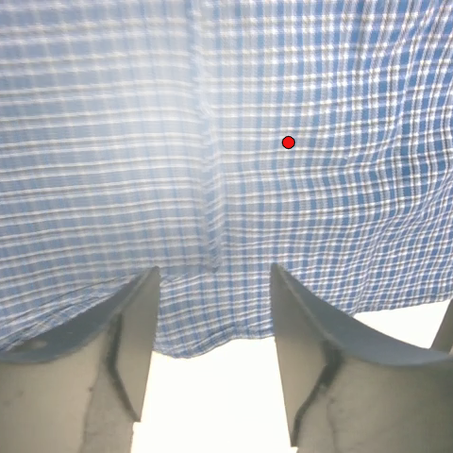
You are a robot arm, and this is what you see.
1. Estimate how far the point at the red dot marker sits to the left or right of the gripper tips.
31 millimetres to the right
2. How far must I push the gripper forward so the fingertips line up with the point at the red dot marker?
43 millimetres
